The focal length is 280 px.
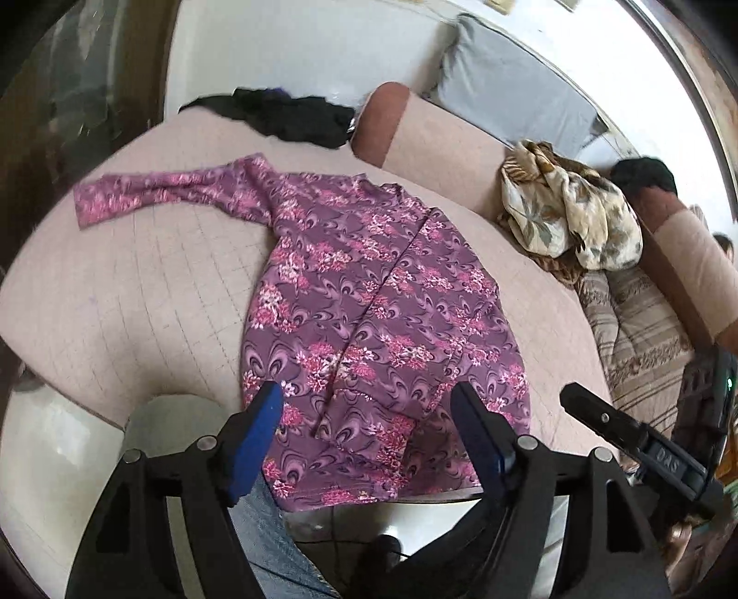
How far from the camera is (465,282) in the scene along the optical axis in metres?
0.480

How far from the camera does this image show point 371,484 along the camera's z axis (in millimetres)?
231

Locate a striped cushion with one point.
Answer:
[632, 314]

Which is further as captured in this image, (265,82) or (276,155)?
(265,82)

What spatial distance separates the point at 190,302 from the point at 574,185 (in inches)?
33.81

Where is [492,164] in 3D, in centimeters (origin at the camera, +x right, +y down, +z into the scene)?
(35.4, -41.1, 67.7)

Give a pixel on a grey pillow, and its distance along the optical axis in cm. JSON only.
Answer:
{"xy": [508, 88], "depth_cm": 59.2}

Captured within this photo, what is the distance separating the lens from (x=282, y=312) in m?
0.299

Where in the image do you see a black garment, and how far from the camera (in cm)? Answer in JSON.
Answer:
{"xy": [291, 115], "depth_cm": 54.9}

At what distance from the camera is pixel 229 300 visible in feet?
0.983

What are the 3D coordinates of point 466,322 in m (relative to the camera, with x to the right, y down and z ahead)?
(0.153, 0.021, 0.428)

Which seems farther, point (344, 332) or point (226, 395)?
point (344, 332)

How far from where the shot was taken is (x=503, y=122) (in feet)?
2.199

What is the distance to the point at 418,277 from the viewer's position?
44.7cm

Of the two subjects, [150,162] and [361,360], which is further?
[150,162]

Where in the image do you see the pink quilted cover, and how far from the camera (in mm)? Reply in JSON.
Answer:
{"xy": [139, 300], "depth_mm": 252}

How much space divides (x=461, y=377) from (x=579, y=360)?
397 millimetres

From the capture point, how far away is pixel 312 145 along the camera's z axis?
0.603 m

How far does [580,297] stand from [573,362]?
32.6 cm

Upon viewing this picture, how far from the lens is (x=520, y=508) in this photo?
0.047 m

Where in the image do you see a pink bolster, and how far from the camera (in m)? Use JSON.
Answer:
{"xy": [429, 143], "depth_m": 0.653}

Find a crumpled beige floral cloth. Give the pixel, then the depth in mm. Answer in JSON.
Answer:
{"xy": [572, 217], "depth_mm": 578}

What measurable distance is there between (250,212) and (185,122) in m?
0.462
